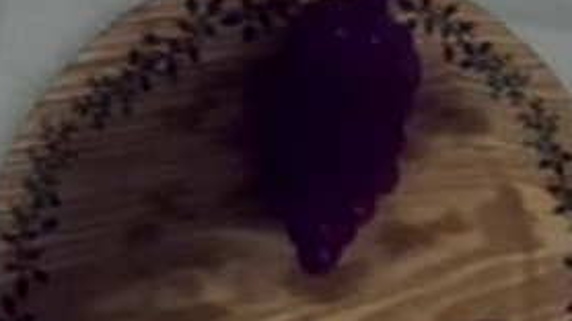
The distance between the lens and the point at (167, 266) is 35 cm.
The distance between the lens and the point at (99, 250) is 34 cm.
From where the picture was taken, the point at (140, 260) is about 35 cm away.
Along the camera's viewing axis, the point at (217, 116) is 35 cm out.
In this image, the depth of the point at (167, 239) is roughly 35 cm.
